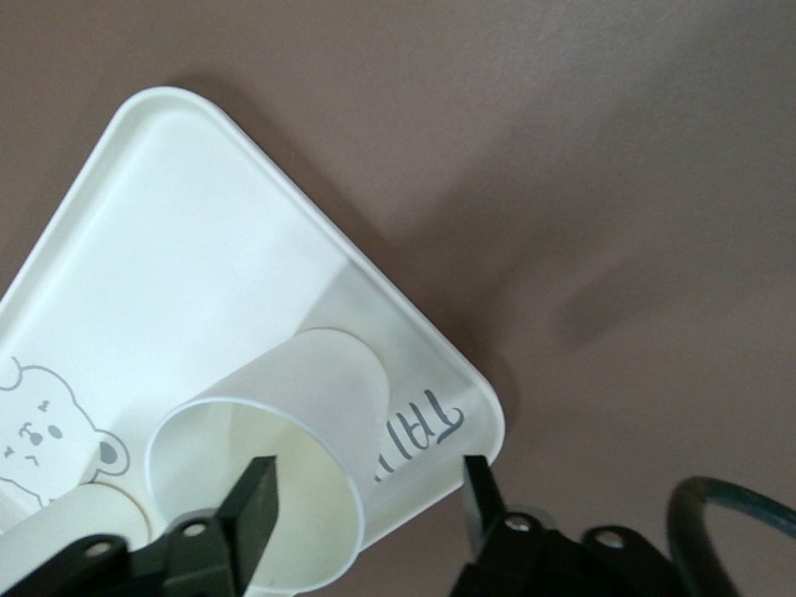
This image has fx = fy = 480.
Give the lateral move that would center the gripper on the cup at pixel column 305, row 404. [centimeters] 1.9 to the left
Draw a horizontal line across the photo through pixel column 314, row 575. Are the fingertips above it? yes
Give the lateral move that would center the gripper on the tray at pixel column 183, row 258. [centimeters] 9.1 to the left
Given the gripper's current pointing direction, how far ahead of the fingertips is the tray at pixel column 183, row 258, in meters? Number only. 0.073
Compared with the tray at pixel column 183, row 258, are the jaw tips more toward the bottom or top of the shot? bottom
